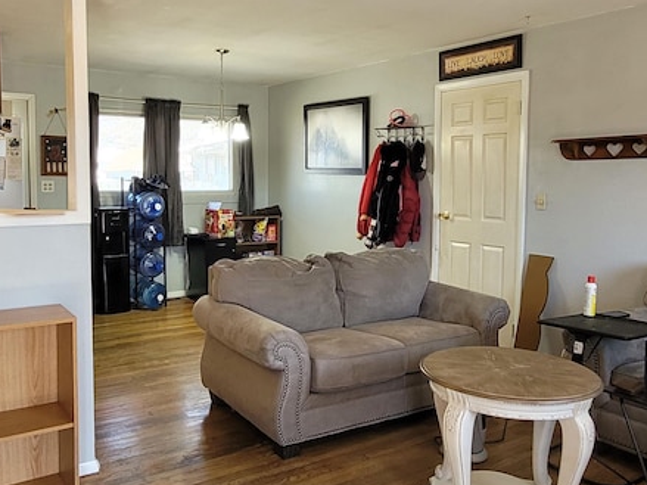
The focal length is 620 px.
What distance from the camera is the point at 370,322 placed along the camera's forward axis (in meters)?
3.67

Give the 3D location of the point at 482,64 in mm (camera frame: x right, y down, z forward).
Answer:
(1190, -1343, 4710)

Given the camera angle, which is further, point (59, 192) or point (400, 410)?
point (59, 192)

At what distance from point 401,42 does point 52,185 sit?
3430 mm

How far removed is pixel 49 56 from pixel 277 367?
152 inches

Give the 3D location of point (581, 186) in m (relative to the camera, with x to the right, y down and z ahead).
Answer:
(1.68, -0.37, 4.15)

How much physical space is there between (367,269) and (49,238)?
187cm

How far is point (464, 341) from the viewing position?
3.45 metres

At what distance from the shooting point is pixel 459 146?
4957mm

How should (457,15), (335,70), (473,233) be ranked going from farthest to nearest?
(335,70) > (473,233) > (457,15)

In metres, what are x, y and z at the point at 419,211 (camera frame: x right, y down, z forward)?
(0.81, -0.26, 5.30)

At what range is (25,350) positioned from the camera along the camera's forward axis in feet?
8.25

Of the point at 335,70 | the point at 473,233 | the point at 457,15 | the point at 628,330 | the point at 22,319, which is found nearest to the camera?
the point at 22,319

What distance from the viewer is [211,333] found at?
3363 millimetres

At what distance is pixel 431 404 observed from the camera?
11.4ft

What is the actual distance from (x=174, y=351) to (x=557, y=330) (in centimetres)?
277

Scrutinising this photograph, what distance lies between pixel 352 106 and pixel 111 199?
8.55 ft

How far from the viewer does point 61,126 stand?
568cm

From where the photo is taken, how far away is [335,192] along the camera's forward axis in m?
6.27

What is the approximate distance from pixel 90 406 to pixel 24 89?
3.87 m

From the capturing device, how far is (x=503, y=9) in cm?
388

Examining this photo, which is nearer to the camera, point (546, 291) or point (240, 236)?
point (546, 291)
